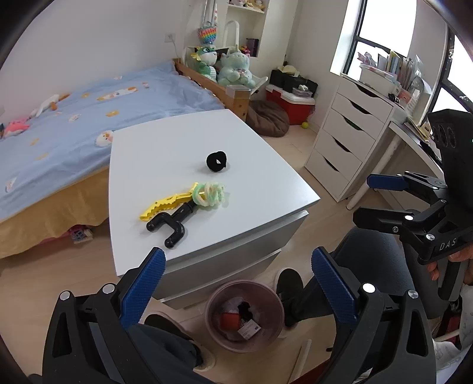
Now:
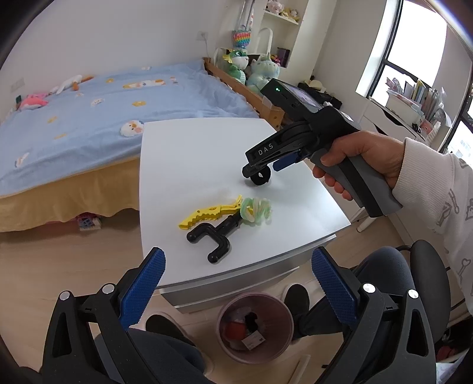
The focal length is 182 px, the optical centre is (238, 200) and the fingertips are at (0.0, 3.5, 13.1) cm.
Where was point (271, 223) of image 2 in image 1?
[228, 205]
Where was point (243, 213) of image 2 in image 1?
[196, 199]
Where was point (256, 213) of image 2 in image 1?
[208, 197]
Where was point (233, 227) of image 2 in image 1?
[188, 213]
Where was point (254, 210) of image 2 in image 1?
[206, 194]
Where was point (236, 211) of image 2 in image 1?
[191, 198]
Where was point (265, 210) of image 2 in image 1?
[217, 193]
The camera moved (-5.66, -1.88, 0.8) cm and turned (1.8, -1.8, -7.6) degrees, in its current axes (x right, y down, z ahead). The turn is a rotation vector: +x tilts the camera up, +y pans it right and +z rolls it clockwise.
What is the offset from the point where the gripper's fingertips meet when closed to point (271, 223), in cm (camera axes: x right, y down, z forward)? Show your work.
Match in image 1: (228, 205)
Lens distortion: small
Without the rotation = (228, 205) rotated by (-1.8, 1.8, 7.6) degrees = (233, 210)
Disparity in x = 233 - 271 = -38 px
Pixels from centre = 233 - 238 = -5 px
Depth = (focal length * move right - pixels from centre * move ahead) / disparity = (182 * (-5.66) - (-5) * 0.8) / (-38) = (-1030.12 - (-4)) / (-38) = -1026.12 / (-38) = 27.0 cm
Right of the camera = (x - centre x) * depth / focal length = (271 - 238) * 27.0 / 182 = 4.9 cm
Down from the camera = (y - centre y) * depth / focal length = (223 - 200) * 27.0 / 182 = 3.4 cm
Offset = (right, down, depth) - fingertips = (4.9, 3.4, 27.0) - (0.0, 3.5, 13.1) = (4.9, -0.1, 13.9) cm
Would closing now pinch that exact spot? no
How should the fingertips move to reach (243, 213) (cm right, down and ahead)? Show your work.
Match in image 1: (196, 199)
Lens distortion: small
Without the rotation = (196, 199) rotated by (-1.8, 1.8, 7.6) degrees = (202, 200)
Disparity in x = 202 - 243 = -41 px
Pixels from centre = 202 - 238 = -36 px
Depth = (focal length * move right - pixels from centre * move ahead) / disparity = (182 * (-5.66) - (-36) * 0.8) / (-41) = (-1030.12 - (-28.8)) / (-41) = -1001.32 / (-41) = 24.4 cm
Right of the camera = (x - centre x) * depth / focal length = (243 - 238) * 24.4 / 182 = 0.7 cm
Down from the camera = (y - centre y) * depth / focal length = (213 - 200) * 24.4 / 182 = 1.7 cm
Offset = (right, down, depth) - fingertips = (0.7, 1.7, 24.4) - (0.0, 3.5, 13.1) = (0.7, -1.8, 11.3) cm
Would closing now pinch that exact spot? no
